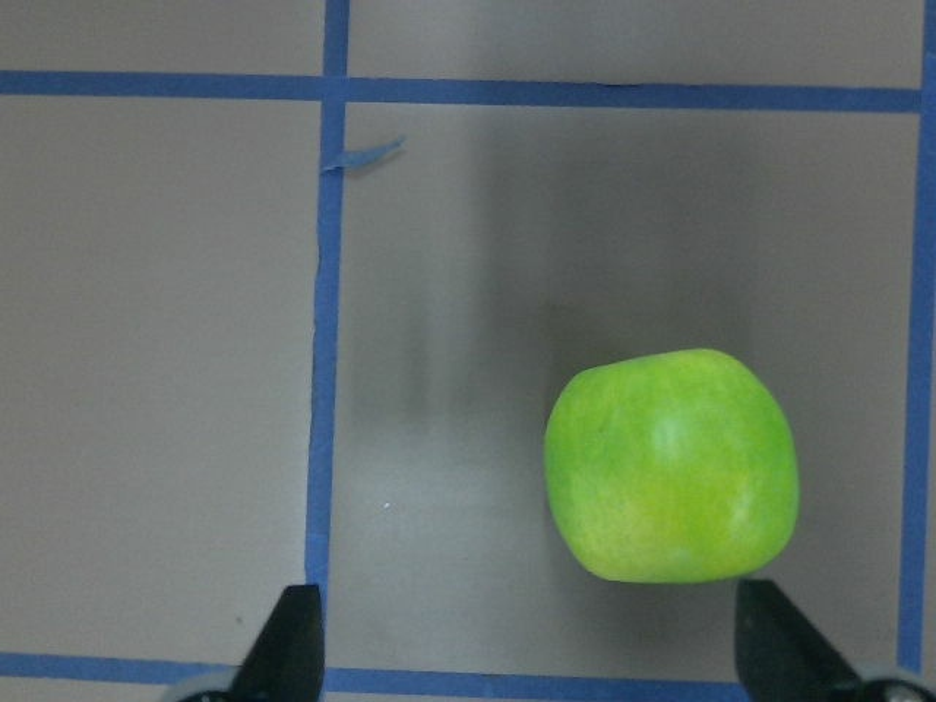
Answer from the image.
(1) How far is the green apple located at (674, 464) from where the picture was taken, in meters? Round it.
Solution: ~0.20 m
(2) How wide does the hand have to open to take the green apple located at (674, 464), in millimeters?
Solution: ~78 mm
